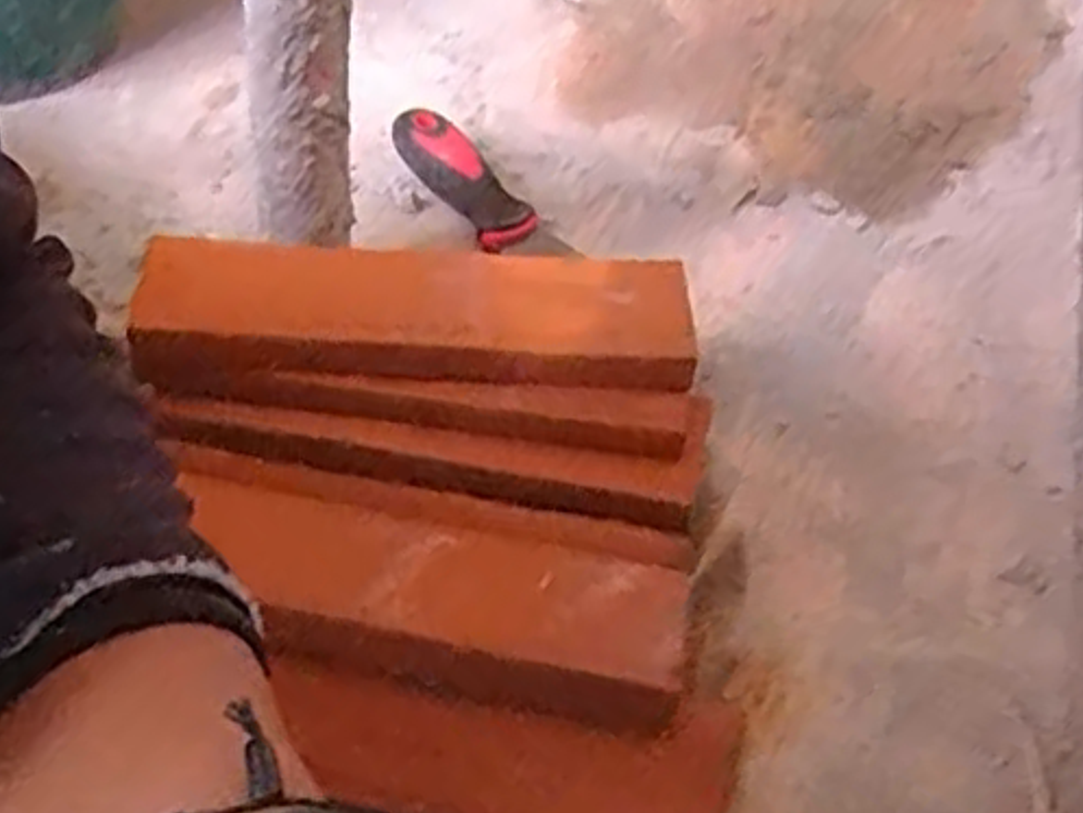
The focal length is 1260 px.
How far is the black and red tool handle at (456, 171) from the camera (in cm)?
69.4
